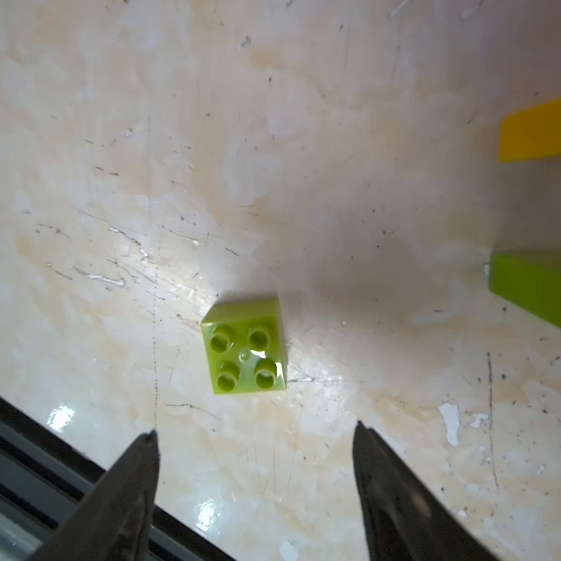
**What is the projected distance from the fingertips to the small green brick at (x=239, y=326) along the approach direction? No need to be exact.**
4 centimeters along the approach axis.

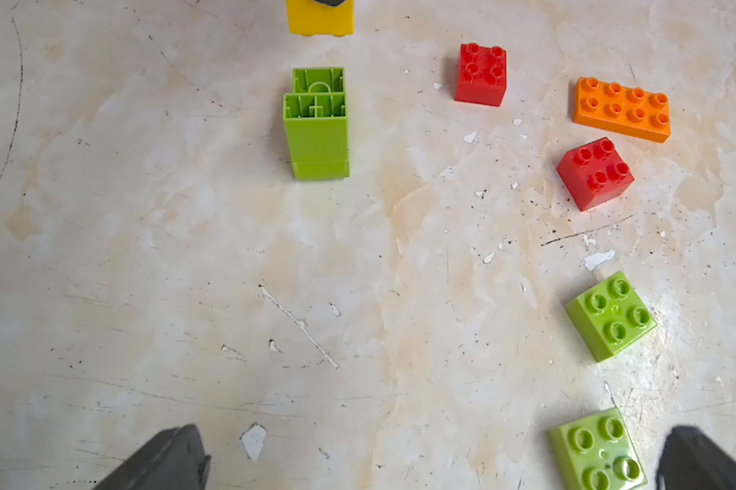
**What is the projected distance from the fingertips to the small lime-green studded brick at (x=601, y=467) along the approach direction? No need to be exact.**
8 centimeters along the approach axis.

